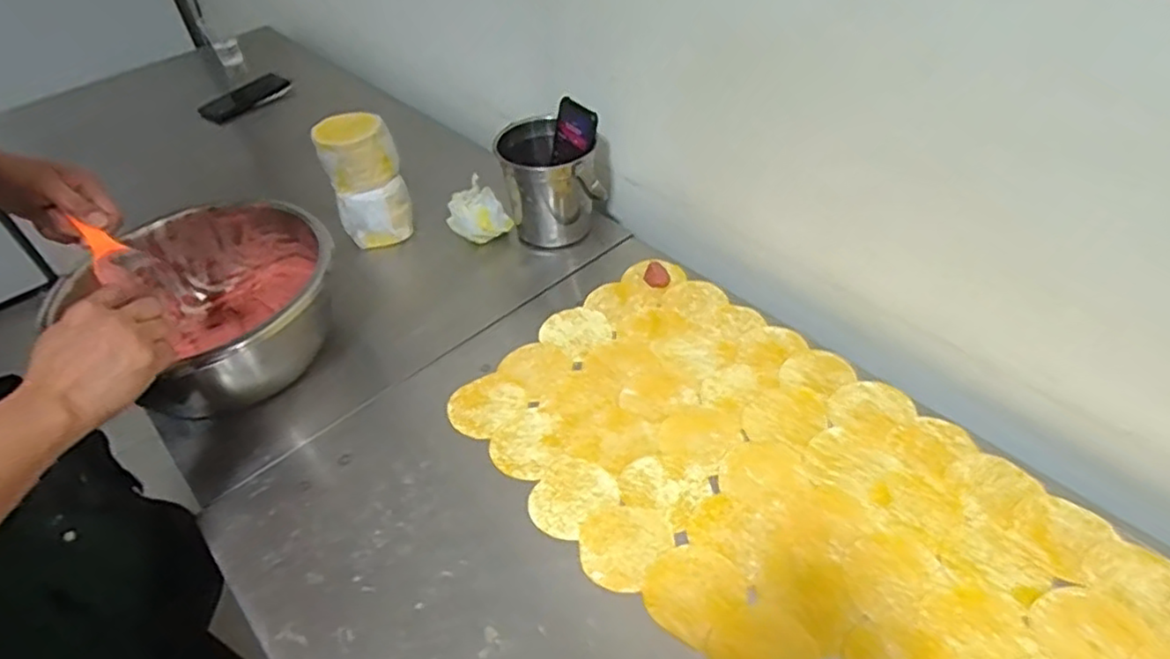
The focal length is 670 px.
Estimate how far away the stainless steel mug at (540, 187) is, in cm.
91.5
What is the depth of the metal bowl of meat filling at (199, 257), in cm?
79.0
